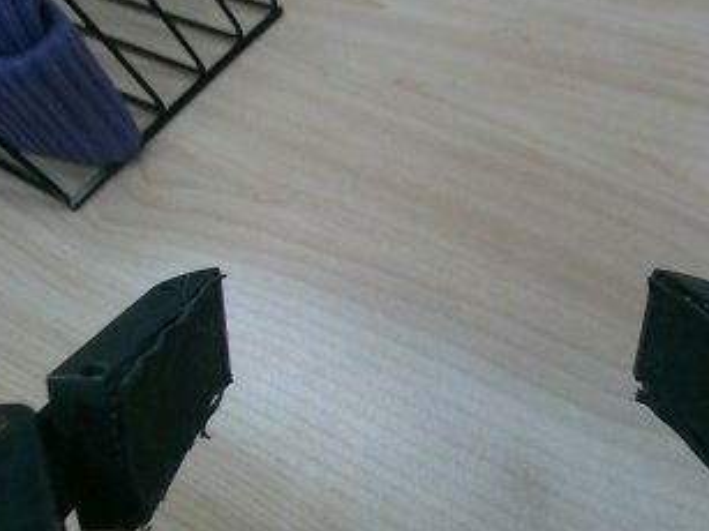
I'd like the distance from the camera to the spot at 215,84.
0.265 meters.
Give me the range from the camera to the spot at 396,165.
0.223 meters.
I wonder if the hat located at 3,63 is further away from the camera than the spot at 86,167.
No.
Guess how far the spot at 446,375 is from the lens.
0.173 meters.
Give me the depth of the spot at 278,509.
0.159 meters.
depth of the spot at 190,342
0.080 meters.
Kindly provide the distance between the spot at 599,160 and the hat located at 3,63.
0.237 meters.
